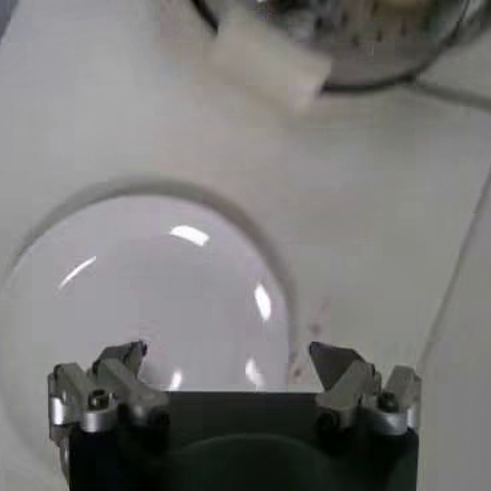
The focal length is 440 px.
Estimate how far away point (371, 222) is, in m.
0.53
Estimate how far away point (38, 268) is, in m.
0.44
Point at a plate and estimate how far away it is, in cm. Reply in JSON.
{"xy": [148, 294], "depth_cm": 47.9}
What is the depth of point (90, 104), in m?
0.47
